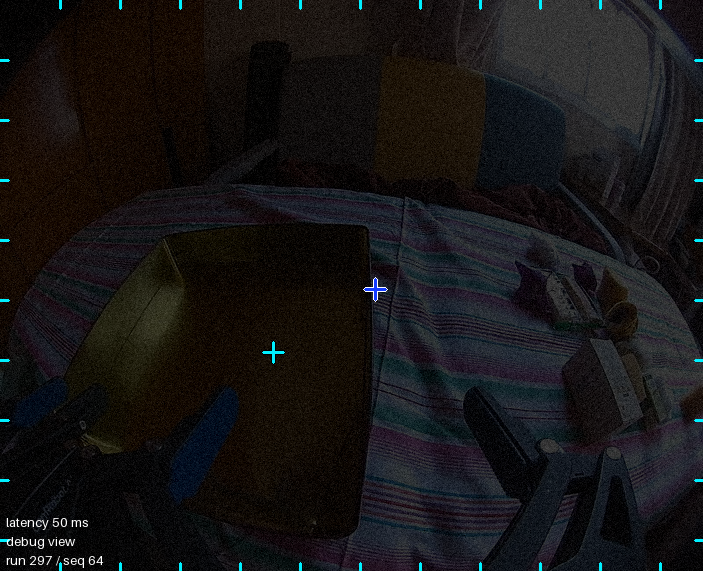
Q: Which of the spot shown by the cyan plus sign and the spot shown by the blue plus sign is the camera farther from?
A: the spot shown by the blue plus sign
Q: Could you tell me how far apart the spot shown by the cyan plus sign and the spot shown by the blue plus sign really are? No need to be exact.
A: 13 cm
